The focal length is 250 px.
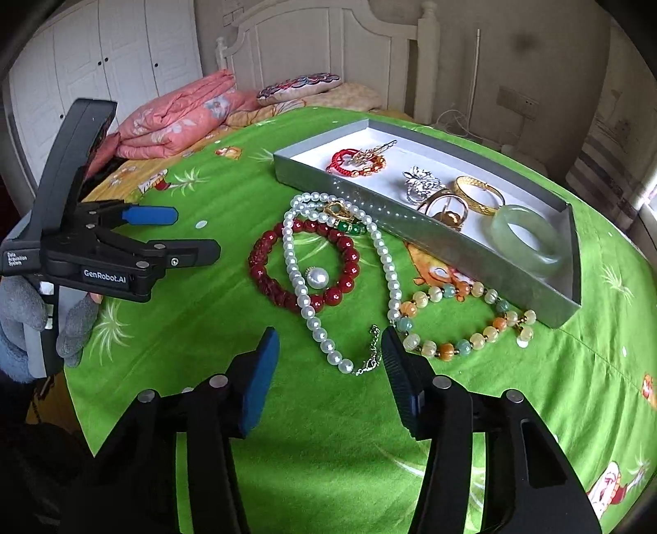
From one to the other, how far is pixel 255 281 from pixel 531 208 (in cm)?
30.4

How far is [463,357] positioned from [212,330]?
0.510 ft

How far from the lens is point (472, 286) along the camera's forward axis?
0.156m

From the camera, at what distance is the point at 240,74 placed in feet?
4.258

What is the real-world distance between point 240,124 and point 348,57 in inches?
23.57

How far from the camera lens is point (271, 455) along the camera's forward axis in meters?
0.099

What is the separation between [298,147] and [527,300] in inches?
10.16

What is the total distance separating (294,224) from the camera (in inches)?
7.70

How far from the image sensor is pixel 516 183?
0.227 m

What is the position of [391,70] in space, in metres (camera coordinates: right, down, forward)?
(0.263, -0.871, 0.819)

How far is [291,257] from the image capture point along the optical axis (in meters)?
0.172

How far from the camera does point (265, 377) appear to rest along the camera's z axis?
3.57 inches

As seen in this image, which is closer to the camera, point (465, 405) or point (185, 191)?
point (465, 405)

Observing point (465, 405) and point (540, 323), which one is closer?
point (465, 405)

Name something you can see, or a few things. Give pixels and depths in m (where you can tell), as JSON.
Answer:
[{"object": "silver brooch", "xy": [420, 185], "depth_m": 0.219}, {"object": "white headboard", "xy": [329, 54], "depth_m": 0.903}, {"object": "gold bangle", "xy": [478, 194]}, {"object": "multicoloured stone bead bracelet", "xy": [464, 321]}, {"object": "red cord bracelet", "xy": [339, 161]}, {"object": "dark red bead bracelet", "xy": [304, 263]}]

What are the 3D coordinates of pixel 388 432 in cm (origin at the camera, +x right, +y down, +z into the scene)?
(2.9, 8.0, 10.6)

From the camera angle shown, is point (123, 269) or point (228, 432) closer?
point (228, 432)

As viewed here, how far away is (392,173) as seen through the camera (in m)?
0.258
